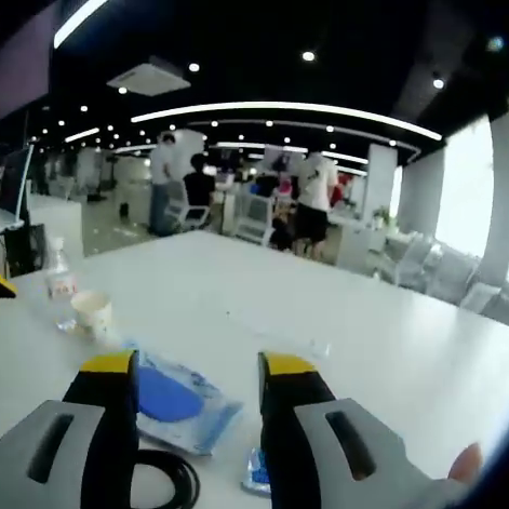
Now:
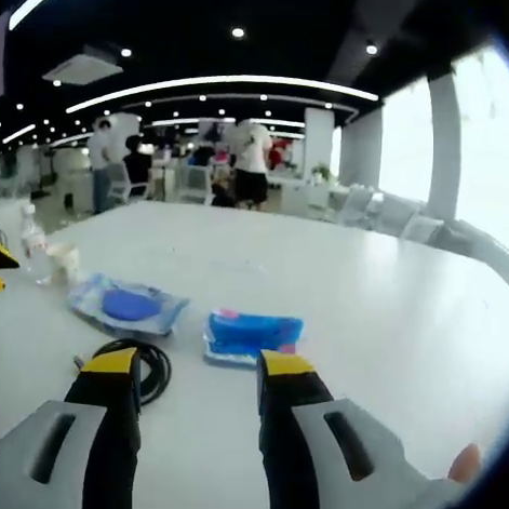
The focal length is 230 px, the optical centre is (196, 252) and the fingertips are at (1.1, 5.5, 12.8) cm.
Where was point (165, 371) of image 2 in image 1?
[192, 491]
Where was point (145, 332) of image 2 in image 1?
[178, 447]
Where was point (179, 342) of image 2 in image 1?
[217, 462]
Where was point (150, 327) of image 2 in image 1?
[185, 441]
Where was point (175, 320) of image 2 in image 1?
[218, 438]
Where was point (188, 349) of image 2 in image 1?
[226, 472]
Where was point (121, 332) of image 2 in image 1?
[148, 440]
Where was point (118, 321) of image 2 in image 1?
[147, 421]
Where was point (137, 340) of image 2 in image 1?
[165, 452]
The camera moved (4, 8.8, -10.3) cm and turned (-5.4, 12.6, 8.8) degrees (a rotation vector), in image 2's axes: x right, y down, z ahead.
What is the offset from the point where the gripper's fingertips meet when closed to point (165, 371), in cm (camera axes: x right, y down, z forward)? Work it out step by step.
Match in image 1: (192, 491)
Lens distortion: too large to triangulate
Estimated depth ≈ 25.3 cm
Right of the camera ≈ -3.7 cm
Down from the camera ≈ 14.7 cm
Offset = (right, down, depth) - fingertips = (-3.7, 14.7, 25.3) - (1.1, 5.5, 12.8) = (-4.8, 9.2, 12.5) cm
Between the fingers? no
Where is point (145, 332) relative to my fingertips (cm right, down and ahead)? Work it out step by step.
Match in image 1: (178, 447)
Lens distortion: too large to triangulate
Estimated depth ≈ 30.3 cm
Right of the camera ≈ -7.1 cm
Down from the camera ≈ 11.2 cm
Offset = (right, down, depth) - fingertips = (-7.1, 11.2, 30.3) - (1.1, 5.5, 12.8) = (-8.2, 5.7, 17.5) cm
Between the fingers? no
